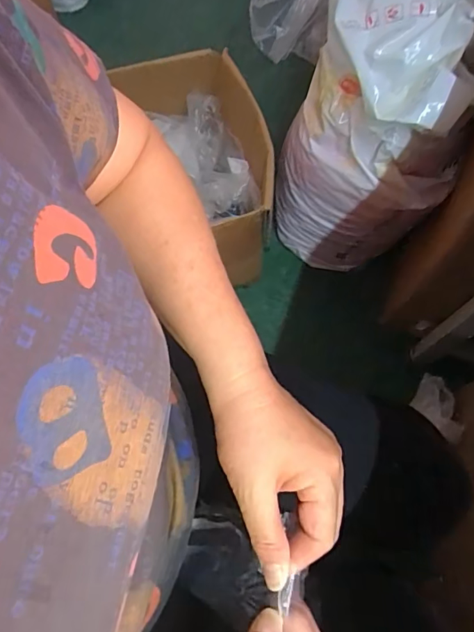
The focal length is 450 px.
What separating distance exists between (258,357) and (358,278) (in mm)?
945

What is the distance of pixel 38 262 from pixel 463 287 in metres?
0.873

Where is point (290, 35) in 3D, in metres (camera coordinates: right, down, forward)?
(0.121, -0.632, 0.957)

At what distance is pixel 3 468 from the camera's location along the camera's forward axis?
6.49 inches

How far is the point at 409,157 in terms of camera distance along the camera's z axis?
2.574 ft

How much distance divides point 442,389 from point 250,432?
846 mm

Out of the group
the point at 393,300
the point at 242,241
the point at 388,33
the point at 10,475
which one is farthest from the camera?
the point at 393,300

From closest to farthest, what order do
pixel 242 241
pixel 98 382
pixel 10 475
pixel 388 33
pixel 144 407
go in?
pixel 10 475, pixel 98 382, pixel 144 407, pixel 388 33, pixel 242 241

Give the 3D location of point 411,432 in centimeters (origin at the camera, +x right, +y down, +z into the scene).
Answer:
(19.1, 12.6, 51.1)

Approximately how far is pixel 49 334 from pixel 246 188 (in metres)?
0.937

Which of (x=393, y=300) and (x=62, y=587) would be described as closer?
(x=62, y=587)

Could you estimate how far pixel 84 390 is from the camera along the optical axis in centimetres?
19.4

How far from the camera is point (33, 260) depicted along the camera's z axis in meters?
0.169

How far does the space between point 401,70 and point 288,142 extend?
33.5cm

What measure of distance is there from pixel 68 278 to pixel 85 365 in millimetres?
39

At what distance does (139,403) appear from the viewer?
222 millimetres

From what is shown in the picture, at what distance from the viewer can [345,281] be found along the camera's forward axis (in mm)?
1230

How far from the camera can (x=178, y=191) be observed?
1.149 feet

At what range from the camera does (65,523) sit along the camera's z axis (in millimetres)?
188

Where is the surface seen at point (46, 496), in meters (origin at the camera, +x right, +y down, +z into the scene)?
(-0.075, 0.071, 0.182)

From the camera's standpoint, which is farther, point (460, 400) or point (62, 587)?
point (460, 400)

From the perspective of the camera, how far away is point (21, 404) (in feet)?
0.553

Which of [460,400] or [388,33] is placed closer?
[388,33]
